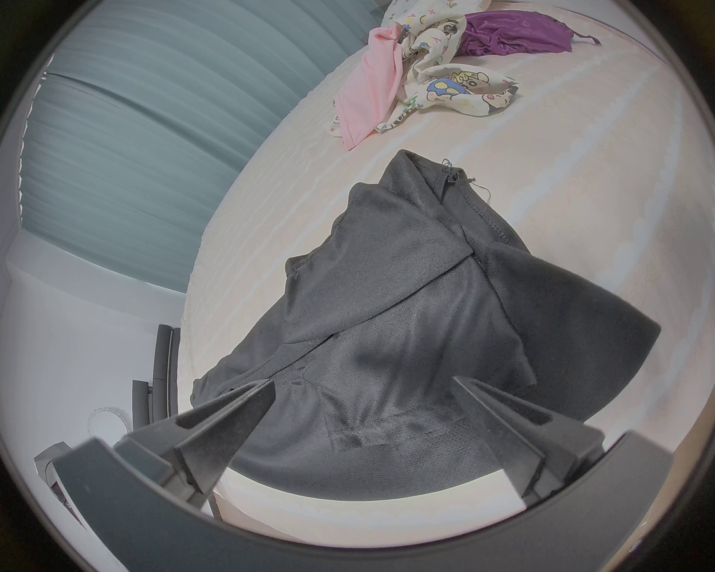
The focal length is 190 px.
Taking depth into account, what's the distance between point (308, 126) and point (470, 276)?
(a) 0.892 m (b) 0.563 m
(b)
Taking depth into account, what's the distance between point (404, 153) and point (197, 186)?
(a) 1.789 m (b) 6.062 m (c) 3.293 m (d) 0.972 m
(a)
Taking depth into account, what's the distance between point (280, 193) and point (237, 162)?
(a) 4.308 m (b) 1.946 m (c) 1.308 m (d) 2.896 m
(c)
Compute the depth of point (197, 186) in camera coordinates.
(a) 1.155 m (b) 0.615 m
(a)
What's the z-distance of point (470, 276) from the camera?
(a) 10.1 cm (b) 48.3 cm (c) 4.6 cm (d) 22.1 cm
(a)
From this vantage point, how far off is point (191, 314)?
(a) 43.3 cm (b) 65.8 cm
(b)
